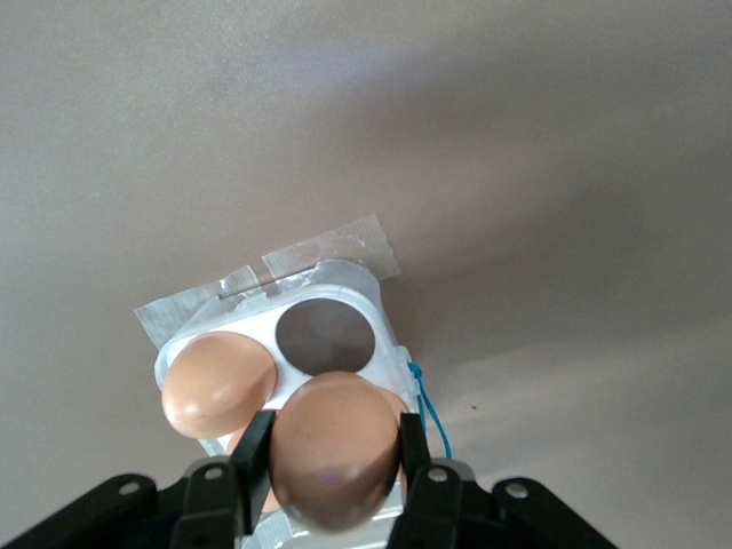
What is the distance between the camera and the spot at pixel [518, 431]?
Its depth is about 24.1cm.
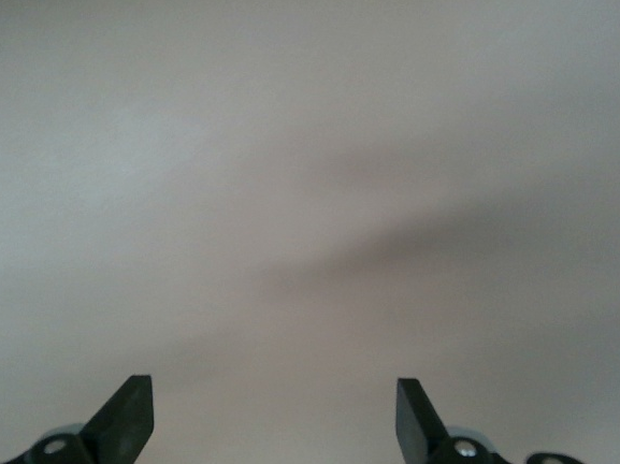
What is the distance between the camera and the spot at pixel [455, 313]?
Its depth is about 35.2cm.
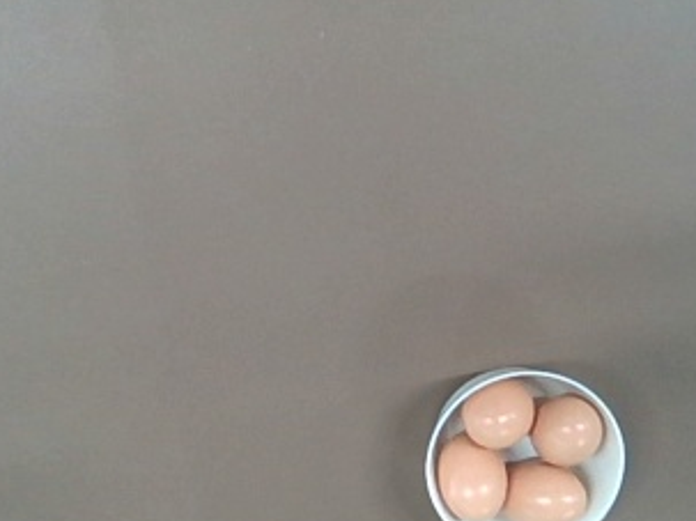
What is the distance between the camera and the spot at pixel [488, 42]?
Its depth is about 53.3cm.
